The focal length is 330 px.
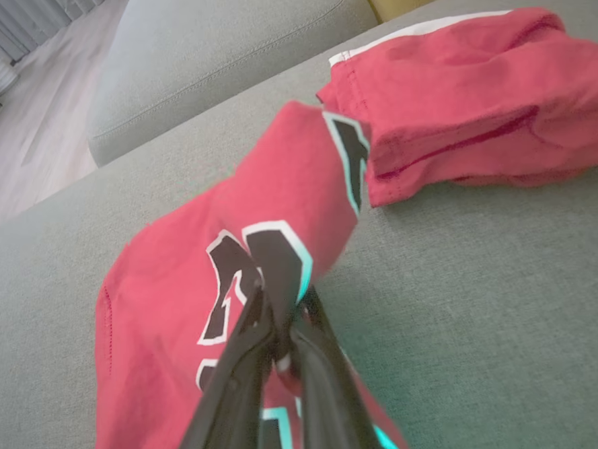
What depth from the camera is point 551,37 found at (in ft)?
0.736

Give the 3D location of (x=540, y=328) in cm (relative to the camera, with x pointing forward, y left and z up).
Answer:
(16.2, -11.8, -5.1)

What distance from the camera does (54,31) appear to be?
125.04 inches

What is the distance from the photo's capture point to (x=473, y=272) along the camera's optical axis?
18.5cm

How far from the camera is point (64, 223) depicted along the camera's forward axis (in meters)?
0.363

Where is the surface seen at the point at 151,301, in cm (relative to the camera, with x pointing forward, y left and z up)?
(17.9, 8.4, -4.3)

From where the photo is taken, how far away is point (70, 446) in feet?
0.666

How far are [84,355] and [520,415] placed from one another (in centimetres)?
28.5

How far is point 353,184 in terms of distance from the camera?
0.096 metres

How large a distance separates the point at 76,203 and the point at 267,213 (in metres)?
0.390

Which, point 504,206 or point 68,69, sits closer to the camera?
point 504,206

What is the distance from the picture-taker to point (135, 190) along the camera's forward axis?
13.41 inches

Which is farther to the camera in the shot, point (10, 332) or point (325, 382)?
point (10, 332)

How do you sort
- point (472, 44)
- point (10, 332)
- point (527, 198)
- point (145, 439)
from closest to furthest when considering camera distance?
1. point (145, 439)
2. point (527, 198)
3. point (472, 44)
4. point (10, 332)

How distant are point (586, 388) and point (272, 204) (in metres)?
0.167

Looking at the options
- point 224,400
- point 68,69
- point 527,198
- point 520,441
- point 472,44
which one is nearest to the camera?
point 224,400

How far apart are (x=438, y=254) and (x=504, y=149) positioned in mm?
63

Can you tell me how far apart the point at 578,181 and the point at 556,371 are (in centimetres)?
11.0

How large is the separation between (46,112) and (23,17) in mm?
2035

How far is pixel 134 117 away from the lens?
574mm

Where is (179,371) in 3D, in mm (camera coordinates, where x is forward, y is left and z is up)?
(142, 54, -67)

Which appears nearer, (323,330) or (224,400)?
(224,400)

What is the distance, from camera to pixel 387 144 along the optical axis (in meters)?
0.190
